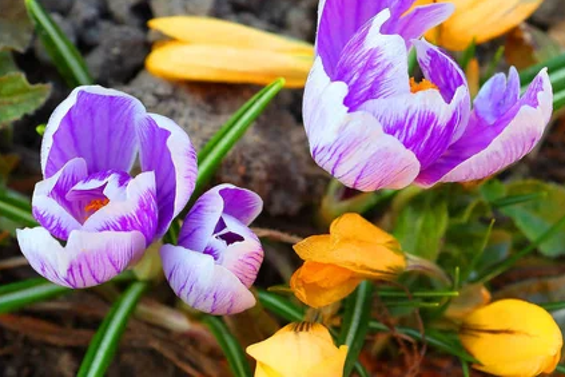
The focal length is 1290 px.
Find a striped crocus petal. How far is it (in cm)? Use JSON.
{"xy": [496, 130], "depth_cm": 25.1}
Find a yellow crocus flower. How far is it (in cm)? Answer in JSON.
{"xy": [226, 52], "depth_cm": 31.7}
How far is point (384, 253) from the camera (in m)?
0.269
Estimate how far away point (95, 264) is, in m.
0.241
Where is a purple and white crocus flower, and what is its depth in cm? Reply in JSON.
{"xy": [384, 94], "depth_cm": 24.0}
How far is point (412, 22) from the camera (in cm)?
26.6
